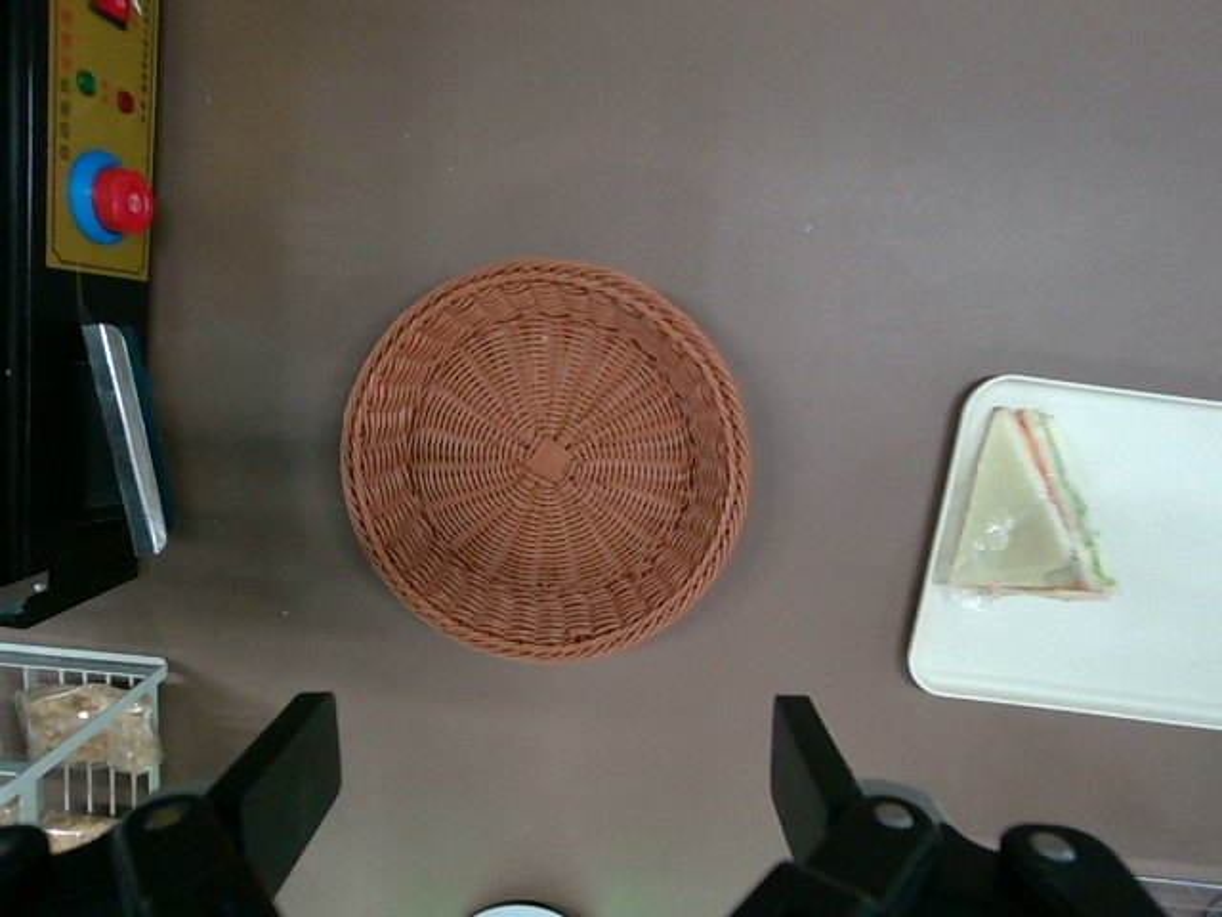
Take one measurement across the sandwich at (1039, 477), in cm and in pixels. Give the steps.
Actual size ≈ 14.2 cm
Endpoints: (1030, 592), (1045, 413)
Apparent size = √((1045 − 1030)² + (592 − 413)²) = 180 px
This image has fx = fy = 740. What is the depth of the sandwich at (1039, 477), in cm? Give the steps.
Depth = focal length × actual size ÷ apparent size = 740 × 14.2 ÷ 180 = 58.4 cm
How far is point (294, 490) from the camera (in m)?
0.589
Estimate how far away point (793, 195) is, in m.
0.539
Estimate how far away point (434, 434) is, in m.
0.569
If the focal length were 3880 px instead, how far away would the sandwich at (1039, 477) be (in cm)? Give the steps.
Depth = focal length × actual size ÷ apparent size = 3880 × 14.2 ÷ 180 = 306.1 cm
